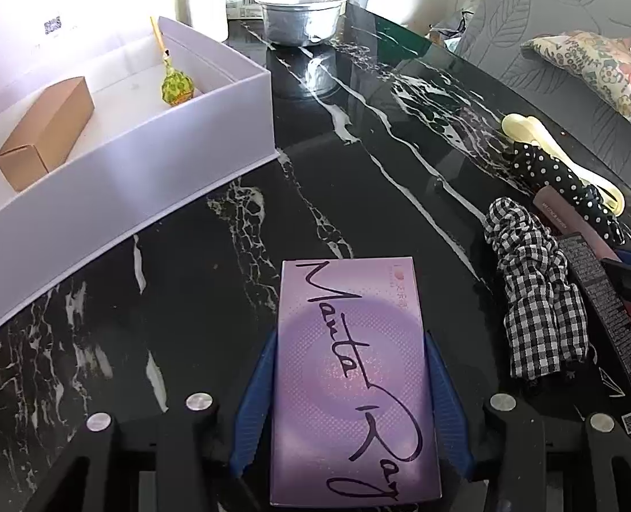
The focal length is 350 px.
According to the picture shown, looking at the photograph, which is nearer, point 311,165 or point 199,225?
point 199,225

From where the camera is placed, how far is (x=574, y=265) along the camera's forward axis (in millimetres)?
139

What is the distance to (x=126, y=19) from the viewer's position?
0.25 m

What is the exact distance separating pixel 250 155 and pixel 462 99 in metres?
0.20

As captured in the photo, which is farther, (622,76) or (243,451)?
(622,76)

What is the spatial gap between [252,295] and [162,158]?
0.08 m

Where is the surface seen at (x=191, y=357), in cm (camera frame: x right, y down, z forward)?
(-5.2, 4.2, 13.7)

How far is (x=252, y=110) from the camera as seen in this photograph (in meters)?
0.17

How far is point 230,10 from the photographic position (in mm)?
387

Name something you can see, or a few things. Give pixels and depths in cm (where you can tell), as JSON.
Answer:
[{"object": "brown carton", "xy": [46, 131]}, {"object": "purple box", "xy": [355, 371], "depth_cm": 10.6}, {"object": "open white gift box", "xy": [120, 199], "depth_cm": 15.6}, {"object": "black marble table", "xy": [212, 291], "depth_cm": 15.5}, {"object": "lollipop", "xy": [176, 88], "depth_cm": 22.7}]

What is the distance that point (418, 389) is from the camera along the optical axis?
0.10 meters

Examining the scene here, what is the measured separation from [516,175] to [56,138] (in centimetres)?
32.7

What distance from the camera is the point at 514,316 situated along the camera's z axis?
133 millimetres

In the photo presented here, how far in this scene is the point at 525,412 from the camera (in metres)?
0.07

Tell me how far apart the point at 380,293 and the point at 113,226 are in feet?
0.46

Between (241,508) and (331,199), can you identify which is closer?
(241,508)

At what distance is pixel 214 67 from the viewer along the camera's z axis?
215mm

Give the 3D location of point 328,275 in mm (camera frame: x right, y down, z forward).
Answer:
(5, 7, 128)
